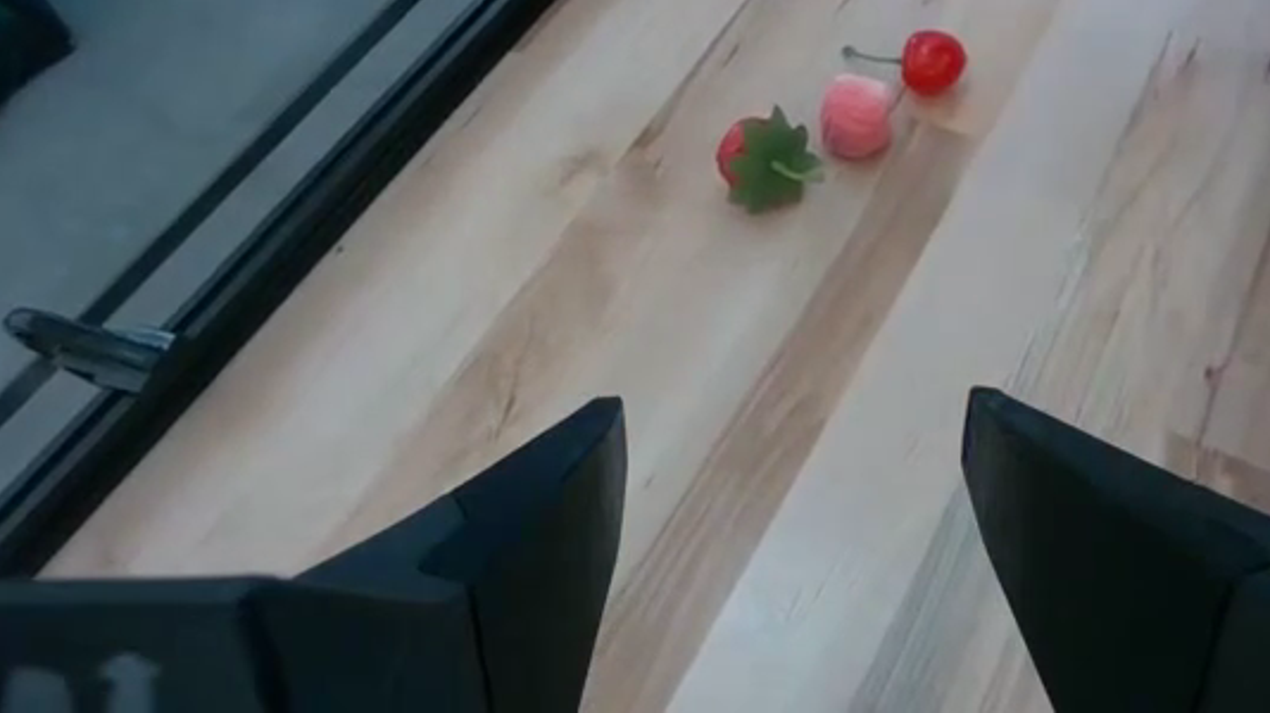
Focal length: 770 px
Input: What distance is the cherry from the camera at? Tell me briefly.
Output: It's 29.6 centimetres away.
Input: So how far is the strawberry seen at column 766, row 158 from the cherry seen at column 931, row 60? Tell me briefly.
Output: Estimated: 7.8 centimetres.
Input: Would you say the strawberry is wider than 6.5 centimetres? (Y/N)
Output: N
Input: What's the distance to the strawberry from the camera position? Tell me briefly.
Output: 27.8 centimetres.
